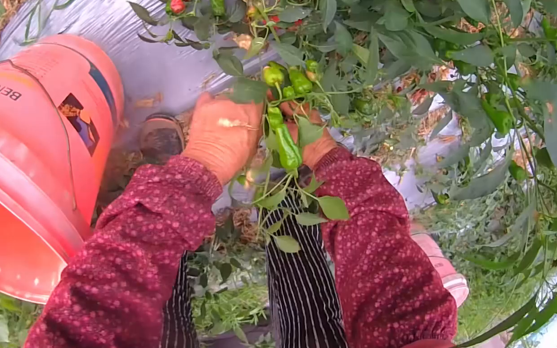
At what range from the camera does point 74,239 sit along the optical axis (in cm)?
20.6

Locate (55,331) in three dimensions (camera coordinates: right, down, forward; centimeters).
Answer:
(-14.7, 11.3, 12.0)

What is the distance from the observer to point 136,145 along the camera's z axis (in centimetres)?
55.1

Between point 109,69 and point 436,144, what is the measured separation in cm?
81.5

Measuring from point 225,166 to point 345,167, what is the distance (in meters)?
0.140

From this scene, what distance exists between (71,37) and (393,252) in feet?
1.892

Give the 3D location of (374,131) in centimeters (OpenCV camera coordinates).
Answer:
(22.7, -9.6, 62.2)

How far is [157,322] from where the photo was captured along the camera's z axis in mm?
190

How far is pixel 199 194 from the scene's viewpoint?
0.782 ft

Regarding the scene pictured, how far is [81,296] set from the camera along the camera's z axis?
0.145 m

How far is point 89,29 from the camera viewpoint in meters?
0.351

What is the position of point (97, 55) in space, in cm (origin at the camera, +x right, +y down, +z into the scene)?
(-30.2, -20.2, 36.5)

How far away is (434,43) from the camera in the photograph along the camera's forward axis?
355 mm

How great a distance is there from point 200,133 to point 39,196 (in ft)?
0.571

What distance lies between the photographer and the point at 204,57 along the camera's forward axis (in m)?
0.454

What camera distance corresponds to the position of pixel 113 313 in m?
0.159
